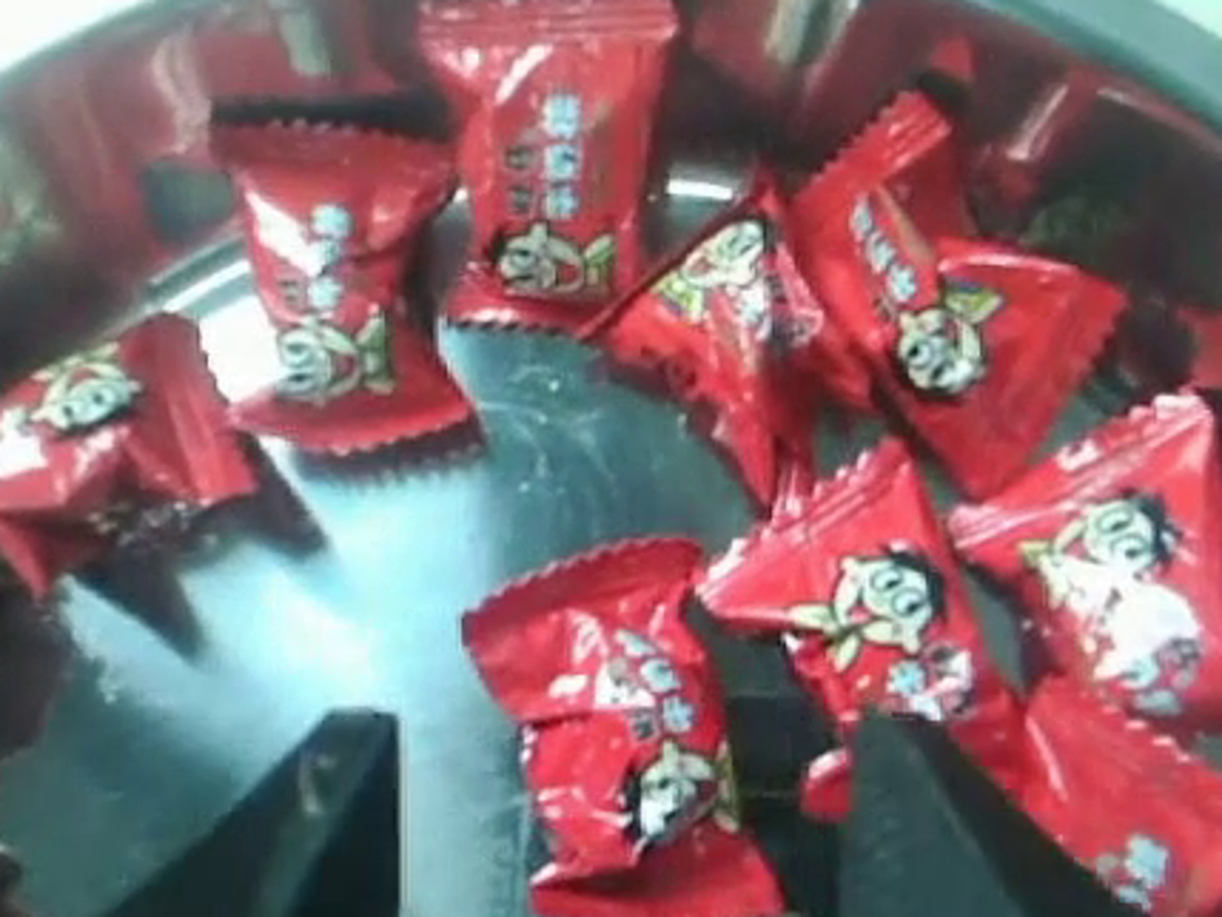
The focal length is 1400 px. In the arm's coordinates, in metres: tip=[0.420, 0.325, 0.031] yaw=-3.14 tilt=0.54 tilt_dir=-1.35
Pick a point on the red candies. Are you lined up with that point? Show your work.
Red candies: at (622, 727)
Going straight down, the gripper lands at: (663, 779)
Gap right in the image: about -0.004 m
Gap up in the image: about 0.005 m
Image right, in the arm's axes = (cos(yaw), sin(yaw)) = (cos(-3.14), sin(-3.14)) = (-1.000, -0.002)
Image up, in the arm's axes = (-sin(yaw), cos(yaw)) = (0.002, -1.000)
Move = gap right * image right + gap up * image up = -0.004 * (-1.000, -0.002) + 0.005 * (0.002, -1.000) = (0.004, -0.005) m
Goal = tip + move = (0.420, 0.325) + (0.004, -0.005) = (0.424, 0.320) m
Distance to move = sqrt(0.004^2 + (-0.005)^2) = 0.006 m
Lined up (within 0.02 m)? 0.006 < 0.02, so yes
